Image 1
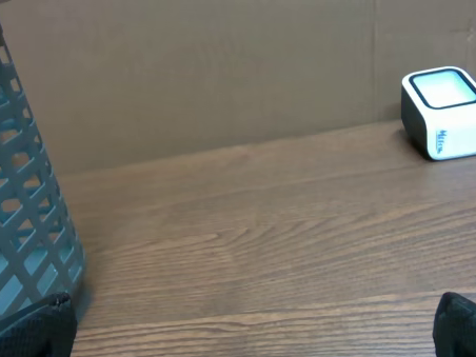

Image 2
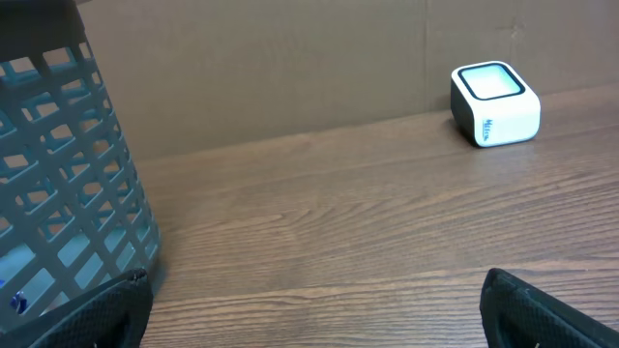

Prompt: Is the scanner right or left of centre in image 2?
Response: right

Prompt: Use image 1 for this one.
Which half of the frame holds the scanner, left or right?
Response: right

